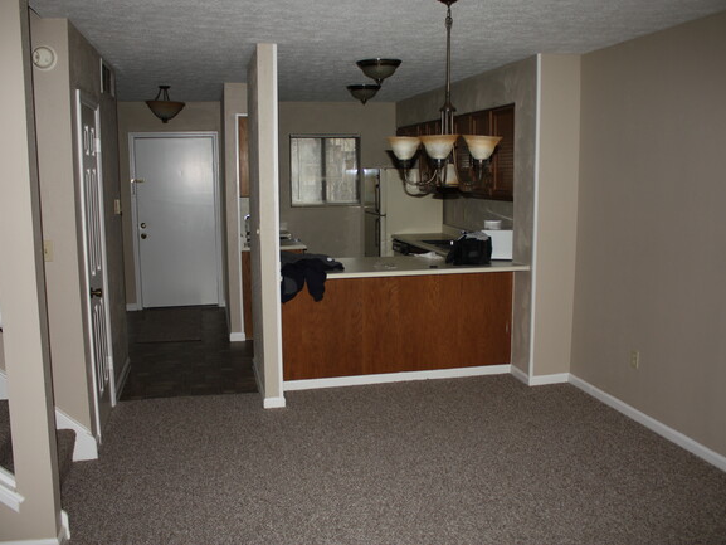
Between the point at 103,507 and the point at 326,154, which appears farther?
the point at 326,154

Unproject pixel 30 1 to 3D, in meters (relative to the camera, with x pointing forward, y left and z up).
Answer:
(3.24, 1.61, 1.31)

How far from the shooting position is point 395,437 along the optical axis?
4150 mm

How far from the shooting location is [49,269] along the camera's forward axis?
3656mm

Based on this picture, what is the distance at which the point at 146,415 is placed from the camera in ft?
14.7

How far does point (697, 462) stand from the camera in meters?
3.77

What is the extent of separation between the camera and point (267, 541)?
2.99 meters

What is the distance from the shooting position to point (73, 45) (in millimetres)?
3684

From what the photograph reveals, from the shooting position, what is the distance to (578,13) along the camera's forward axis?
357 centimetres

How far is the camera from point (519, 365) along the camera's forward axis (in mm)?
5265

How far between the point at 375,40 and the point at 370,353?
227 centimetres

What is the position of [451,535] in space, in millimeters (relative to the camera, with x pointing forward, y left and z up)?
(3048, -394, -1179)

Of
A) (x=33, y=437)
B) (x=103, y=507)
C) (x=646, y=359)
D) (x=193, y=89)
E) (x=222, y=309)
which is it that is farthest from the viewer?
(x=222, y=309)

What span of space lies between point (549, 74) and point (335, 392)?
274cm

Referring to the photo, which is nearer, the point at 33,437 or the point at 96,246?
the point at 33,437

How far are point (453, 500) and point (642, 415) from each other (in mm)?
1646

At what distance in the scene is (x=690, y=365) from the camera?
390 cm

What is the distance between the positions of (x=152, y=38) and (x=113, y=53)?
64cm

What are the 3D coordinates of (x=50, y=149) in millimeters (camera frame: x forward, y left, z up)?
(3586, 1667, 659)

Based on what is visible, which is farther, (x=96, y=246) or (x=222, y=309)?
(x=222, y=309)

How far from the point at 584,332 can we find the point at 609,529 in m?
2.06

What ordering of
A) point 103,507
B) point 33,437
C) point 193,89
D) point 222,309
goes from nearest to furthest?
point 33,437, point 103,507, point 193,89, point 222,309

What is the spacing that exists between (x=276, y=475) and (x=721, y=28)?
10.9ft
